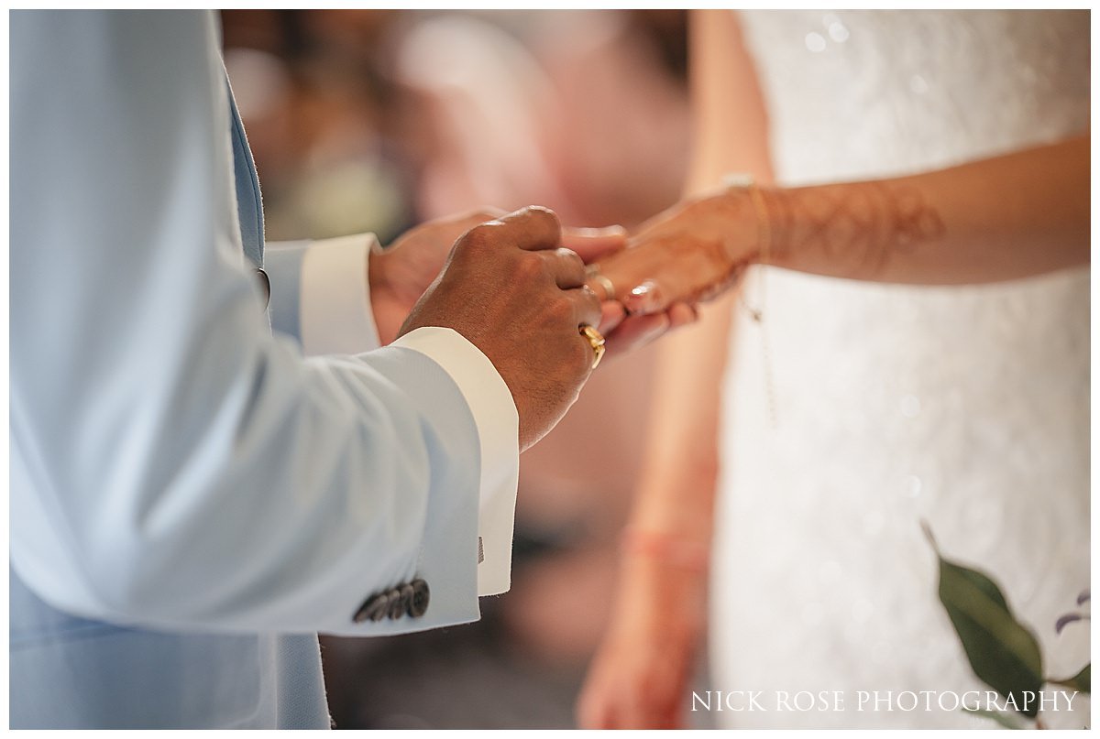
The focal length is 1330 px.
Question: Depth estimate for pixel (51,224), please. Measure in cm.
Answer: 49.7 cm

Question: How far is the white dress shirt cuff at (493,445) from me, looking through this camera in cm?
Answer: 55.8 cm

Question: Order pixel (555,339) and pixel (152,368) by distance to the camera: which is closest?
Answer: pixel (152,368)

Question: Depth estimate for pixel (516,363), please. Measure in cm.
Answer: 58.5 cm

Question: Please determine how far apart the white dress shirt cuff at (493,445) and pixel (555,339) are. Measure in cm.
Answer: 6.9 cm

Question: how far is it pixel (152,368) to pixel (516,363)
Measure in cm.
Answer: 16.1 cm

